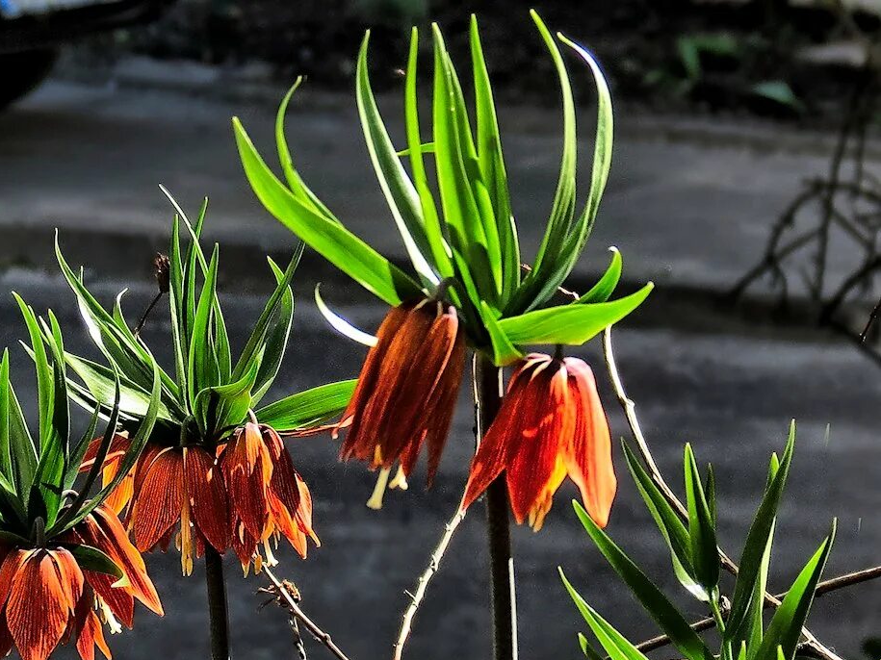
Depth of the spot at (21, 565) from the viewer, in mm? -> 563 mm
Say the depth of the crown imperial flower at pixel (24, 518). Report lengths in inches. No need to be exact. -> 23 in
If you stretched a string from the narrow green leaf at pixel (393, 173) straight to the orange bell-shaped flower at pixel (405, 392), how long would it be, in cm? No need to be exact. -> 6 cm
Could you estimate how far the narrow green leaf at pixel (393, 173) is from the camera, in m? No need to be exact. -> 0.51 m
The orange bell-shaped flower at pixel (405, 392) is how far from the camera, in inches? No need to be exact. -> 20 in
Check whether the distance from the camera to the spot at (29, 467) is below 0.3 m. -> no
